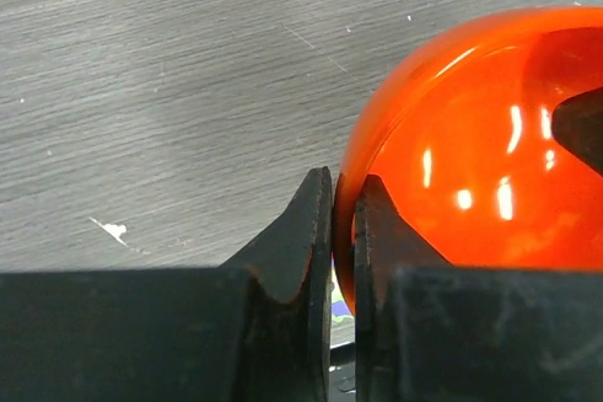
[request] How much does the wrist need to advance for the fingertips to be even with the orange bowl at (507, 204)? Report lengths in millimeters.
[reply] 8 mm
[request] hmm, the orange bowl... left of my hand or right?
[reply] right
